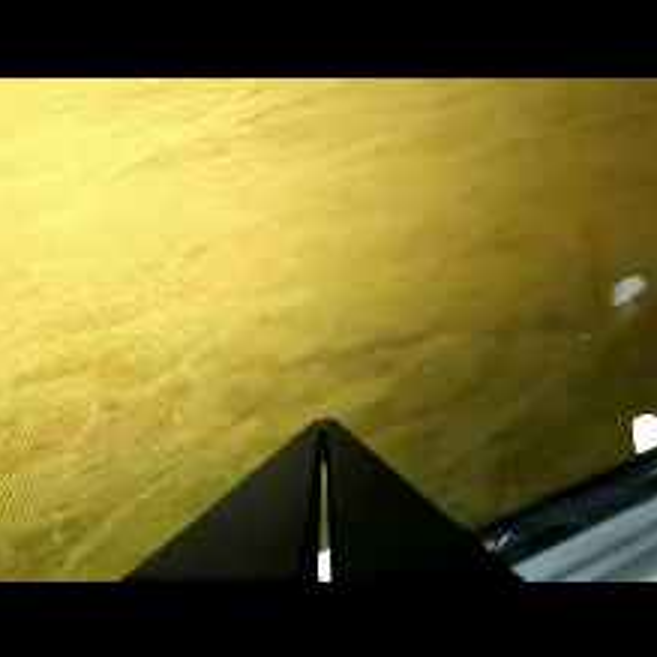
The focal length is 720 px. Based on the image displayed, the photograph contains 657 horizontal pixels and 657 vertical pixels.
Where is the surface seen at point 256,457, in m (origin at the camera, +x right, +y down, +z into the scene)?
(-0.032, 0.057, 0.315)

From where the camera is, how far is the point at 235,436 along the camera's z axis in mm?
310

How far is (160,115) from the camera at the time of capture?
0.935ft

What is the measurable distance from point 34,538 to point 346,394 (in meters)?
0.144

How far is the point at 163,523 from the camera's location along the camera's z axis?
301 millimetres

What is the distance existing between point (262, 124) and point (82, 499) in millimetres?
171

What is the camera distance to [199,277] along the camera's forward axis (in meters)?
0.298

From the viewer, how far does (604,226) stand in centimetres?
38.4

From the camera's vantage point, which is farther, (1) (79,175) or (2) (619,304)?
(2) (619,304)

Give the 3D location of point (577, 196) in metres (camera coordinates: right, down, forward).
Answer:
(0.127, -0.068, 0.374)

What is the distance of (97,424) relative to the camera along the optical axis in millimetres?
286

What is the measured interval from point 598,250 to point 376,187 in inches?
5.33

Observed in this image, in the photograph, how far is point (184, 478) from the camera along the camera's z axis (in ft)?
0.994

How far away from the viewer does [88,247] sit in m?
0.279

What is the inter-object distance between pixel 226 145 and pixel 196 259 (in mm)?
49

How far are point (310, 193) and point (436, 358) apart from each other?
10.0 centimetres

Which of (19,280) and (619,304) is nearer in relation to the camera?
(19,280)

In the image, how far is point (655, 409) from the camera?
1.365ft

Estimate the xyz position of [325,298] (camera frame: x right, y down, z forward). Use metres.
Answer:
(-0.001, -0.013, 0.321)
